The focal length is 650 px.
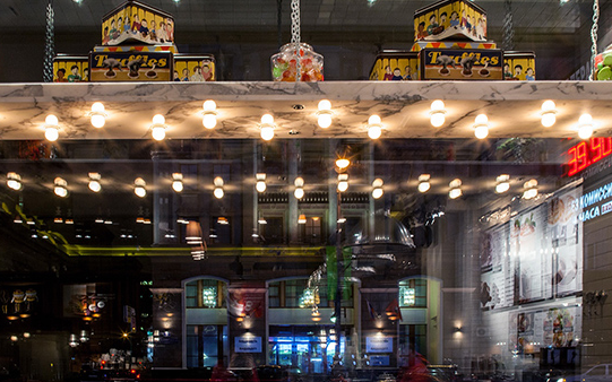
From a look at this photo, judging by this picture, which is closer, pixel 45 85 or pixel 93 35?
pixel 45 85

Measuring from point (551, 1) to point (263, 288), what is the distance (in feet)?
7.91

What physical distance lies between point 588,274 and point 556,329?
0.36m

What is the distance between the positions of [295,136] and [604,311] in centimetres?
202

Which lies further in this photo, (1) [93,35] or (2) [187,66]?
(1) [93,35]

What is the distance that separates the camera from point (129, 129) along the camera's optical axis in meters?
2.94

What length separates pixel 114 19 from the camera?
9.03 feet

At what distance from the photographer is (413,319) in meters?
3.75

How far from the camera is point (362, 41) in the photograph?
3.84 m

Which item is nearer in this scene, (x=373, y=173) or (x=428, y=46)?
(x=428, y=46)

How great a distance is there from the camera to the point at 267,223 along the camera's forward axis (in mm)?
3807

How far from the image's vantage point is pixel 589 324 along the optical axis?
145 inches

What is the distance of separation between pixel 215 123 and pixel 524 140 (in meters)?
1.97

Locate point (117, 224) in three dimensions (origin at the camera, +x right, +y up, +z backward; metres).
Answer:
(-1.09, -0.19, -3.75)

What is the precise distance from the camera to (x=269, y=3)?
3.83 meters

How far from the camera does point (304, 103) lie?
8.66 ft

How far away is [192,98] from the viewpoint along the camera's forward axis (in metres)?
2.58

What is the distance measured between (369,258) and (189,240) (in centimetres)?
105

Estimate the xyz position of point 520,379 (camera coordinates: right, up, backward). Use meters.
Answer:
(1.20, -1.05, -3.70)

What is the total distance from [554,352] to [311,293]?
4.58 feet

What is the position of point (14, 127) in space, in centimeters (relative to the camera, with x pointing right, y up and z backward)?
(-130, 28, -287)
